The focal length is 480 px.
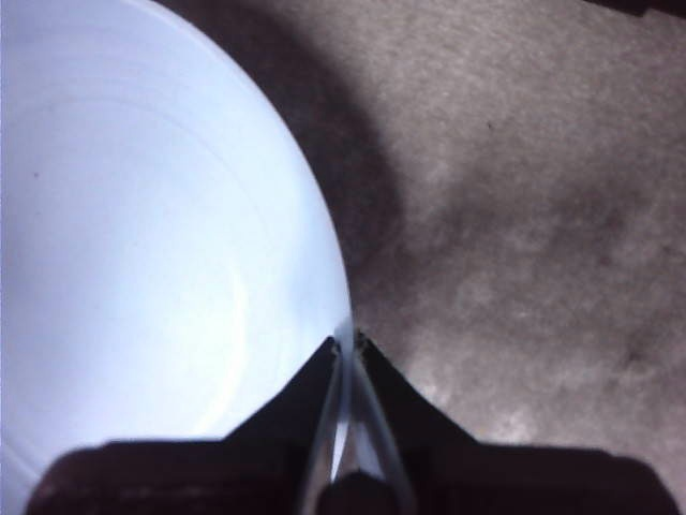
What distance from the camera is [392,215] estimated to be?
0.461 feet

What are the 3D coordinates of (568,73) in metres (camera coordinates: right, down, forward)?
(0.056, -0.047, 0.125)

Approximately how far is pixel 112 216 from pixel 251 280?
0.050 meters

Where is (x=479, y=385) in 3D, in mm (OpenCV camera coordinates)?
(37, 37, 140)

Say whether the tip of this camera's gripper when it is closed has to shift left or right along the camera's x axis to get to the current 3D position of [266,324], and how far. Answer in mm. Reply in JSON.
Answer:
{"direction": "left", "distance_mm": 26}

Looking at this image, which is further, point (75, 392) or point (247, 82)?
point (75, 392)

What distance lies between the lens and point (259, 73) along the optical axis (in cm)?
14.5

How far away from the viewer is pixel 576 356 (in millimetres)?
132

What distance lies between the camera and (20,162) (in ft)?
0.513

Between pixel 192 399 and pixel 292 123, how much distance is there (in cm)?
9.4

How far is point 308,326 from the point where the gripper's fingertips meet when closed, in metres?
0.016

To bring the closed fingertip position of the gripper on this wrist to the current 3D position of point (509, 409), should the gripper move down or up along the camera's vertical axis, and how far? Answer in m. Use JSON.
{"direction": "down", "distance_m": 0.018}

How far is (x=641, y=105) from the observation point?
121 mm

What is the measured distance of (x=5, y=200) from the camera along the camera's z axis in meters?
0.160

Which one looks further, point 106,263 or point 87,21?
point 106,263

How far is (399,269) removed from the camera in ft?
0.466

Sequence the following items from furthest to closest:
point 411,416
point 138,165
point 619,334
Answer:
point 138,165
point 619,334
point 411,416

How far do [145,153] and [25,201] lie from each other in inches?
1.88

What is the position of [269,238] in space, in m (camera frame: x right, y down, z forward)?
(-0.024, -0.005, 0.143)

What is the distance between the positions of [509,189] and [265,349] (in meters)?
0.086

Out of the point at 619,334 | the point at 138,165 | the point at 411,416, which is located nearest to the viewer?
the point at 411,416

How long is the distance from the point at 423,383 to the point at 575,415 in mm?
42

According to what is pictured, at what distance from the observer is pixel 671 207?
0.122m

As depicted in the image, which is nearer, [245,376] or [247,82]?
[247,82]

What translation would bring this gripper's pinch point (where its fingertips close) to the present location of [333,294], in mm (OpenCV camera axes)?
(-5, -15, 3)

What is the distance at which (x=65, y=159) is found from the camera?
153mm

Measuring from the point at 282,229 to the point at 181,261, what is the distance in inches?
1.44
